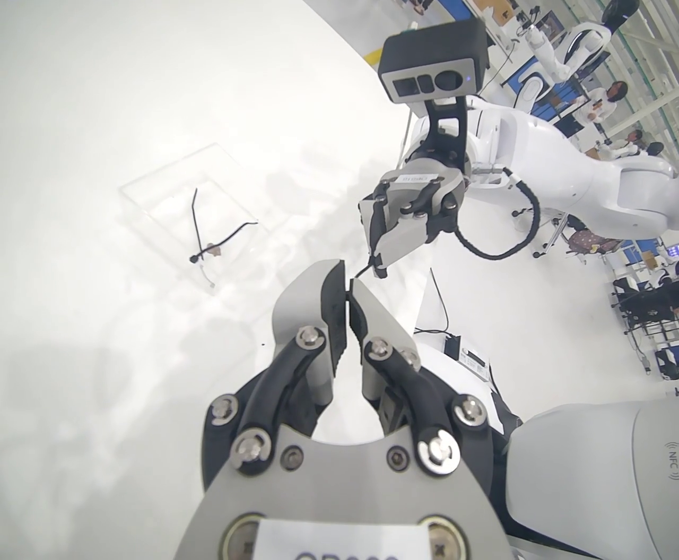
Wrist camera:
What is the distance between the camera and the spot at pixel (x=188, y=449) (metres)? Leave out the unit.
0.172

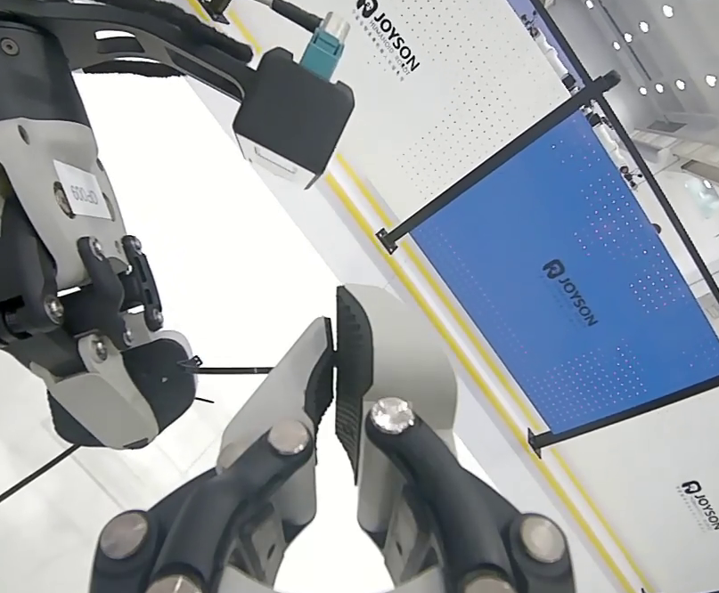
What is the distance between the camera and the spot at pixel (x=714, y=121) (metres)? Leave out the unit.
6.713

